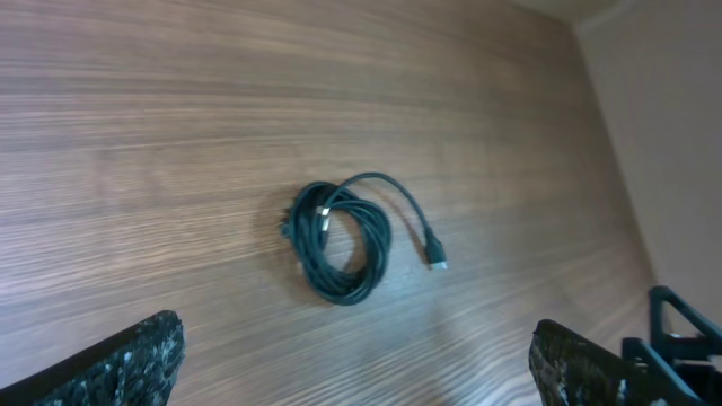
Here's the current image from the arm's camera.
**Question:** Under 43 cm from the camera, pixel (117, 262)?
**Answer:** yes

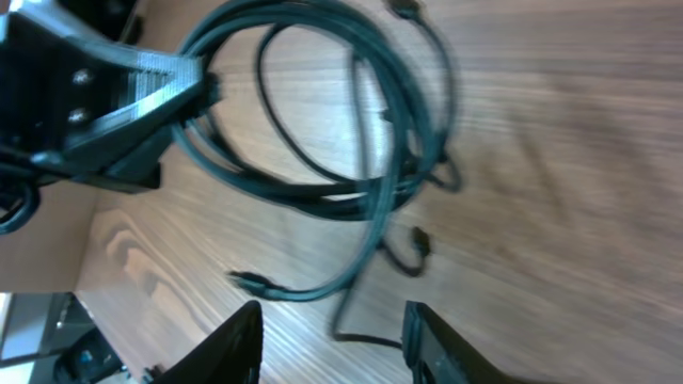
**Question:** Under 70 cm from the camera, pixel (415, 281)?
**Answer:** yes

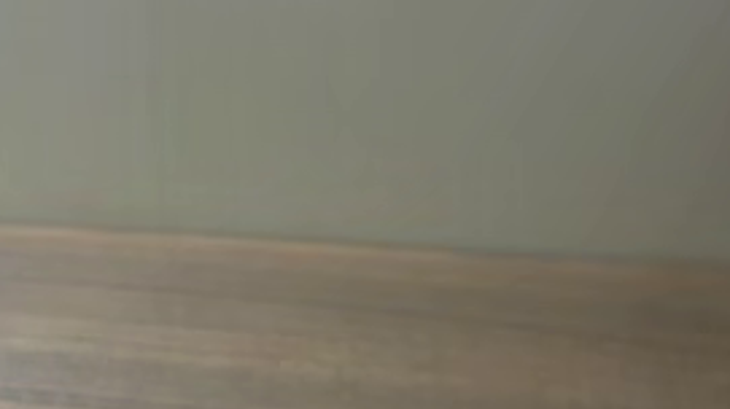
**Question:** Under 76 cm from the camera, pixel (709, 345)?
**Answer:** yes

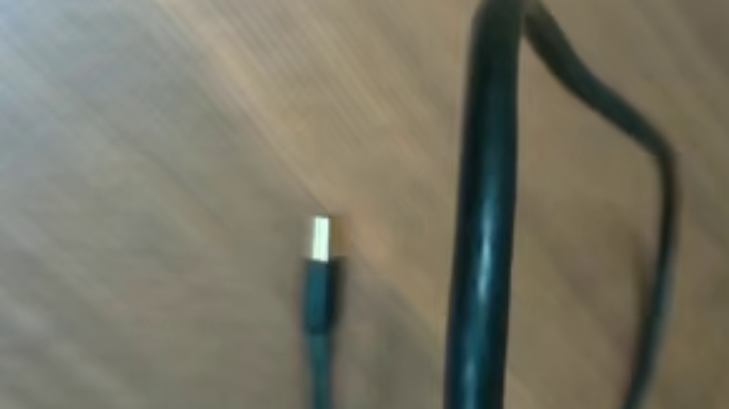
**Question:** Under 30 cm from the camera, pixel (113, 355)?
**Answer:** yes

